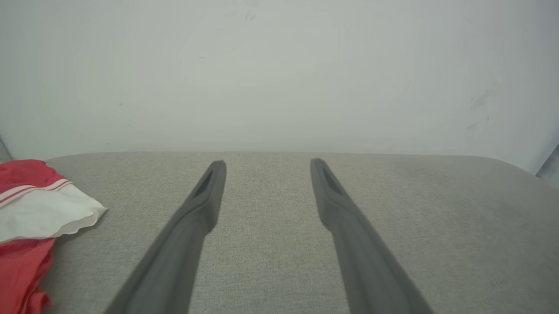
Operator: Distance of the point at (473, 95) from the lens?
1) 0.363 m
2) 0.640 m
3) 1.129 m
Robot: 2)
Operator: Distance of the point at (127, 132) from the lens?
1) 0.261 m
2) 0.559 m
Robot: 2)
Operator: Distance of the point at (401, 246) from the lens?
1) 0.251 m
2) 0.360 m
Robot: 1)
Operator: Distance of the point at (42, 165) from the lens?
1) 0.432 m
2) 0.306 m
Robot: 2)
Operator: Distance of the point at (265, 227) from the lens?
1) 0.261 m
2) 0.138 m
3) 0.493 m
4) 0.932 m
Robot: 1)
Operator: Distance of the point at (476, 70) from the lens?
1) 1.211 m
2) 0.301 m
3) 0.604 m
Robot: 3)
